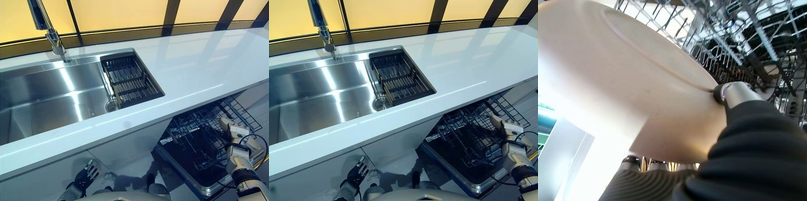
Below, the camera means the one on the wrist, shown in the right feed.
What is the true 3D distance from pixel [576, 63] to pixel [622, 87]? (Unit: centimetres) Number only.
2.5
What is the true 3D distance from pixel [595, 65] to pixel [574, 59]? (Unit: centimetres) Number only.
1.0
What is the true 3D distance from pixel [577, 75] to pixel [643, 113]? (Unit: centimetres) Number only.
3.8
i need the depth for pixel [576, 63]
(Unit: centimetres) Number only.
6.6
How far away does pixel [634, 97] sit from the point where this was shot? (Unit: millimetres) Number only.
71
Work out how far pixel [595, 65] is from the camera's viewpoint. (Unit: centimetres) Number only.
6.8
